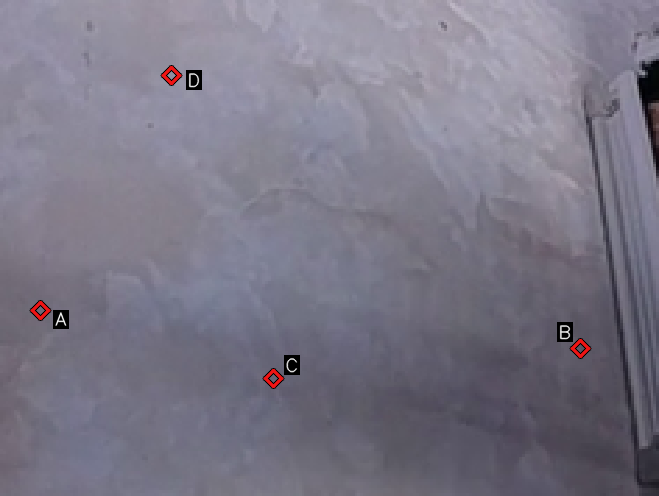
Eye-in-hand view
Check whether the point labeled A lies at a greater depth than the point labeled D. no
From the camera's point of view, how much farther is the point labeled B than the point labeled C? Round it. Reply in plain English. The gap is 9 centimetres.
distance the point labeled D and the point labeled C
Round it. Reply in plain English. About 10 centimetres, straight-line.
